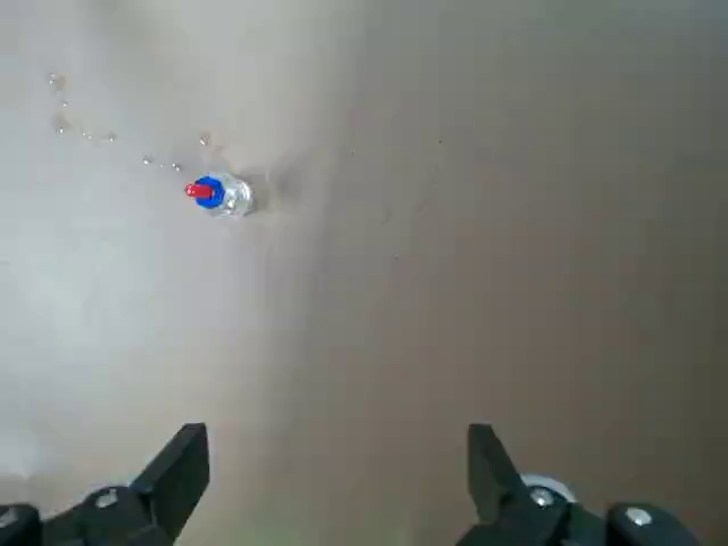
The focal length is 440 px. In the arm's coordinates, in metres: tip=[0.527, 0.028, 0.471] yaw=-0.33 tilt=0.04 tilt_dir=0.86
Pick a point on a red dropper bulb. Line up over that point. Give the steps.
Red dropper bulb: at (196, 190)
Where the gripper would land: (355, 287)
Offset right in the picture ≈ -0.174 m
Offset up in the picture ≈ 0.122 m
Picture right, in the arm's axes = (cos(yaw), sin(yaw)) = (cos(-0.33), sin(-0.33)) = (0.946, -0.324)
Picture up, in the arm's axes = (-sin(yaw), cos(yaw)) = (0.324, 0.946)
Move = offset right × picture right + offset up × picture up = -0.174 × (0.946, -0.324) + 0.122 × (0.324, 0.946) = (-0.125, 0.172) m
Target = tip + move = (0.527, 0.028) + (-0.125, 0.172) = (0.402, 0.200) m
Length of the move = √((-0.125)² + 0.172²) = 0.213 m
Lined up already (within 0.02 m)? 0.213 ≥ 0.02, so no
